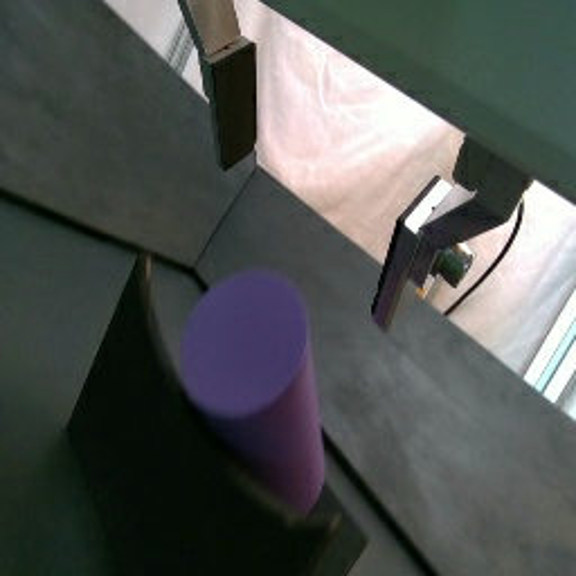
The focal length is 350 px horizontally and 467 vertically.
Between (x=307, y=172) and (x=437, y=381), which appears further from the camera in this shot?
(x=307, y=172)

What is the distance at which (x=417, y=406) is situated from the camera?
353 mm

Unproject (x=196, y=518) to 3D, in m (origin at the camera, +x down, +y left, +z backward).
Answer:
(0.059, 0.029, -0.121)

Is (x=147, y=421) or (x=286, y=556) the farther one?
(x=147, y=421)

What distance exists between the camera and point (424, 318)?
1.379 ft

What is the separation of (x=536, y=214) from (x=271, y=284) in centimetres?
48.8

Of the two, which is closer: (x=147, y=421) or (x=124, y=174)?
(x=147, y=421)

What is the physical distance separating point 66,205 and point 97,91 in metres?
0.107

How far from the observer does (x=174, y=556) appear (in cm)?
12.4

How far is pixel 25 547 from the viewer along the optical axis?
0.122 m

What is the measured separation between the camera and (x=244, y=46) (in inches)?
5.49

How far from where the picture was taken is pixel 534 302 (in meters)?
0.459

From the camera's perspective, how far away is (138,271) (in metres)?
0.159

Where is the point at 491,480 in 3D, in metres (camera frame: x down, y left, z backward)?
(0.128, -0.188, -0.312)

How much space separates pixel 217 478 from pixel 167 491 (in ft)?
0.081

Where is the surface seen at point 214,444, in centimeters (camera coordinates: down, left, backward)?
(4.1, 2.4, -12.5)

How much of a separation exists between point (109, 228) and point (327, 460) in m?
0.281

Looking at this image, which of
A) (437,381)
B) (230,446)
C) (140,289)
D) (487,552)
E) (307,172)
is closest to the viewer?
(230,446)

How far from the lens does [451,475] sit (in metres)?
0.314

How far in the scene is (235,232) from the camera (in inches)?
19.93

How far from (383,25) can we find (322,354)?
33.2 cm

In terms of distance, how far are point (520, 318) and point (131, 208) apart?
0.501 meters

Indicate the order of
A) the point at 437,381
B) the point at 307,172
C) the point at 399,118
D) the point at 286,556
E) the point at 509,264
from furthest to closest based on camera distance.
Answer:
the point at 307,172 > the point at 399,118 > the point at 509,264 > the point at 437,381 > the point at 286,556
